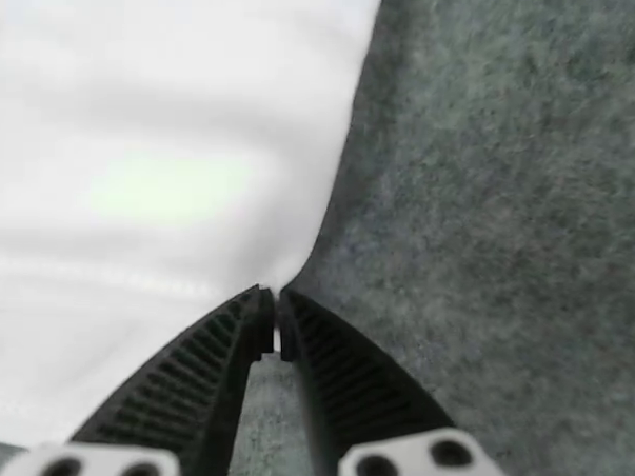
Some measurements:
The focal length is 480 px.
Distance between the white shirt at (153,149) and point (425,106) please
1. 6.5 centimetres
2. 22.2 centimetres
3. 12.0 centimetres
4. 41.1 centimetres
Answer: 1.
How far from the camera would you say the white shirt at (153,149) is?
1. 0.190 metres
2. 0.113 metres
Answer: 2.
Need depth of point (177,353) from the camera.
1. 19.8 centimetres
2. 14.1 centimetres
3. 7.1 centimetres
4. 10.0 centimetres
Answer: 4.
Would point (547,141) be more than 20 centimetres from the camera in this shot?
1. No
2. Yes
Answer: 1.
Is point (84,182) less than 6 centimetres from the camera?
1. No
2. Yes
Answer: 1.
